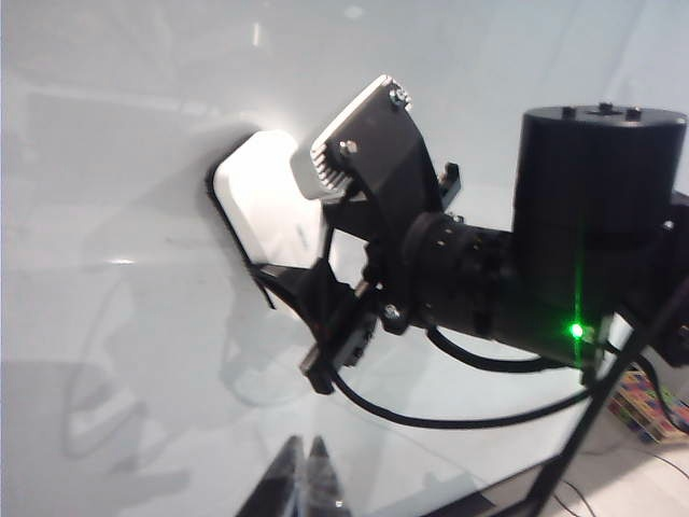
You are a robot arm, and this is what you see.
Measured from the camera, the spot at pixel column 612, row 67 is 47 centimetres away.
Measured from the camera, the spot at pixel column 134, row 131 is 27 centimetres away.
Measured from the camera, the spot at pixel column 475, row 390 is 63 centimetres away.
